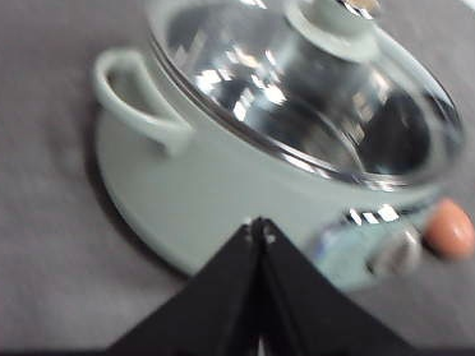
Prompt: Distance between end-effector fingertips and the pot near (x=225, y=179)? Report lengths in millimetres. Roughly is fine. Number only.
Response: 187

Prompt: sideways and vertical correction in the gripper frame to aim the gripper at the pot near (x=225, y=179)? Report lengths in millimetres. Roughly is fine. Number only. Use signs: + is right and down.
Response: (-18, 69)

